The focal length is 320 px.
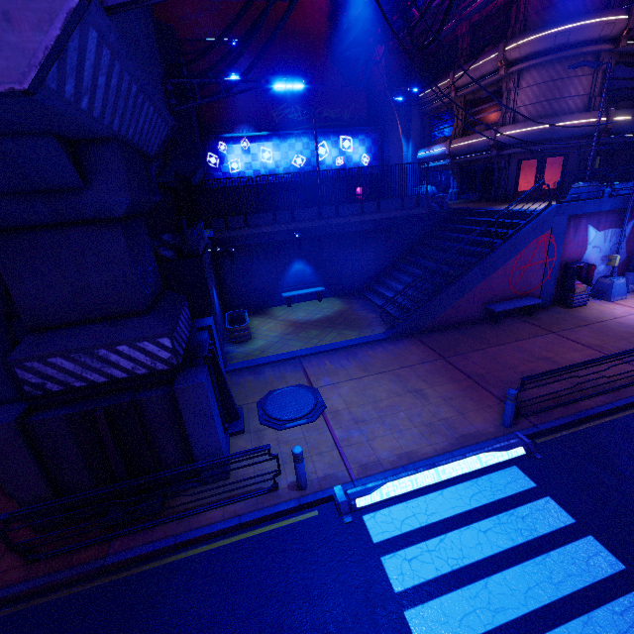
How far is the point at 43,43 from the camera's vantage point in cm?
280

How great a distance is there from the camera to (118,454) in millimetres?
6410

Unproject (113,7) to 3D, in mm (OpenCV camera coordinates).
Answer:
(-2195, -3338, 3418)

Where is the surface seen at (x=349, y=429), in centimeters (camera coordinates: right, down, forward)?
(88, 306, 863)

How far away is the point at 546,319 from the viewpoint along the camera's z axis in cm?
1388

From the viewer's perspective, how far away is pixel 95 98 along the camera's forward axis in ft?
13.4

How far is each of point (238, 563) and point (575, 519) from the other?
6.45 meters

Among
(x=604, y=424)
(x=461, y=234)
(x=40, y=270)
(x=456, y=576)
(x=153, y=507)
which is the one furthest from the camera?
(x=461, y=234)

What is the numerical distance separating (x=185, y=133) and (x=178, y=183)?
21.1 feet

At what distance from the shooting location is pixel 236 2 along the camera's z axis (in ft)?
62.2

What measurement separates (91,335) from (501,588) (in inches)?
339

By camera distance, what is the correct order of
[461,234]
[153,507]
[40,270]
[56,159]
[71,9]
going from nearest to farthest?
[71,9], [56,159], [40,270], [153,507], [461,234]

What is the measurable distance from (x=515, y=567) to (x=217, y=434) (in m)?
6.05

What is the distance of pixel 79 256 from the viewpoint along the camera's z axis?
19.5 ft

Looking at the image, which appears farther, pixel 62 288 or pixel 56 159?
pixel 62 288

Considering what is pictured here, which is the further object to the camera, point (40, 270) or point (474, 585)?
point (40, 270)

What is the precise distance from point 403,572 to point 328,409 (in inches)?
176

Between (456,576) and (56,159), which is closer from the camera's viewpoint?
(56,159)

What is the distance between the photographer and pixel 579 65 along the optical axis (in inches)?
565

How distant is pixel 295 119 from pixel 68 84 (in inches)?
846

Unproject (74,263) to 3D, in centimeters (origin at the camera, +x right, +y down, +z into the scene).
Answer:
(-455, -102, 596)

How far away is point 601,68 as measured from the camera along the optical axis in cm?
1828

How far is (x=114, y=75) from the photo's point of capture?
414 centimetres
